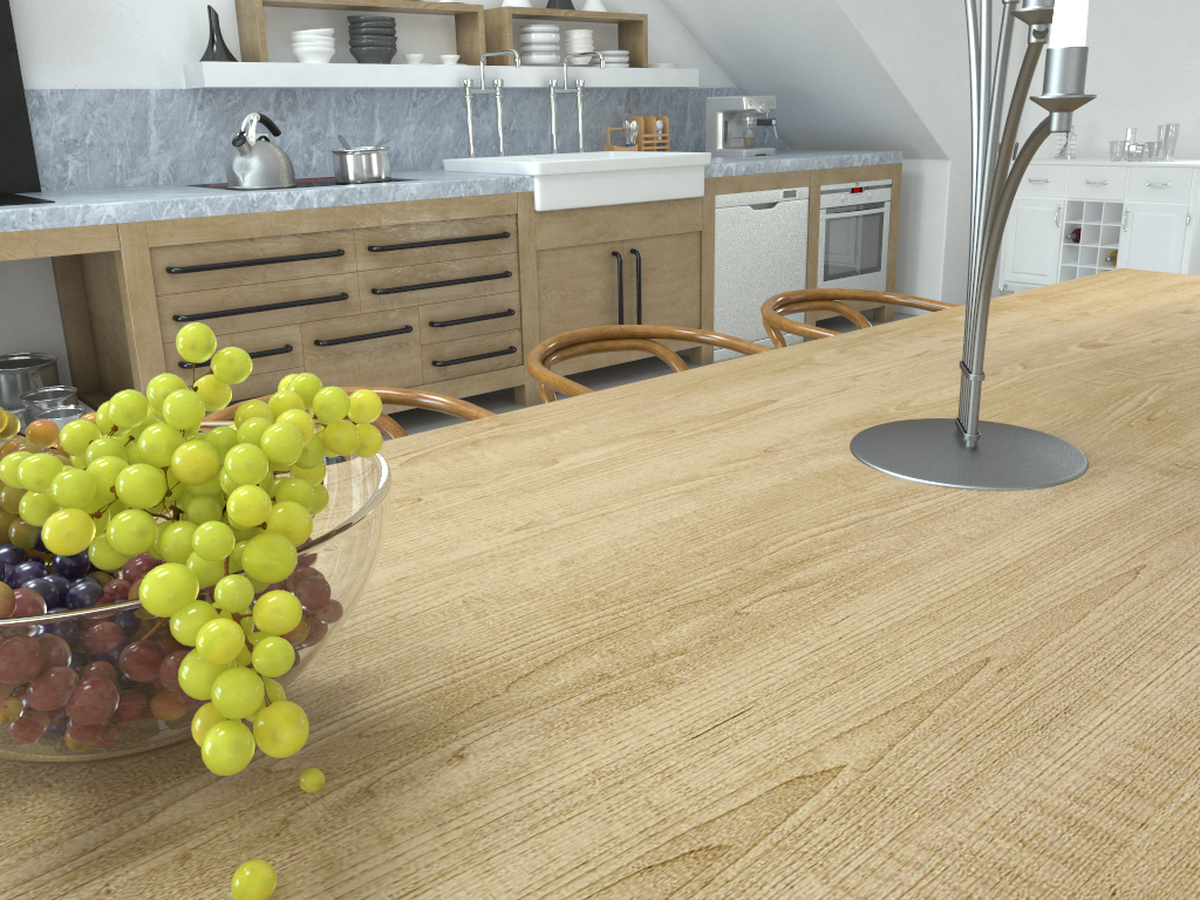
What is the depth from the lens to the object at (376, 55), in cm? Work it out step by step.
Edge pixels: (349, 51), (396, 52)
Real size parallel to the image plane: about 20.5 cm
Apparent size = sqrt((396 - 349)^2 + (52 - 51)^2) = 47 px
Focal length: about 1040 px
Depth = focal length * real size / apparent size = 1040 * 20.5 / 47 = 453.6 cm
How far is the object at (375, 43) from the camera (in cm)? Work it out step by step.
Edge pixels: (348, 40), (396, 44)
Real size parallel to the image plane: about 21.0 cm
Apparent size = sqrt((396 - 348)^2 + (44 - 40)^2) = 48 px
Depth = focal length * real size / apparent size = 1040 * 21.0 / 48 = 455.0 cm
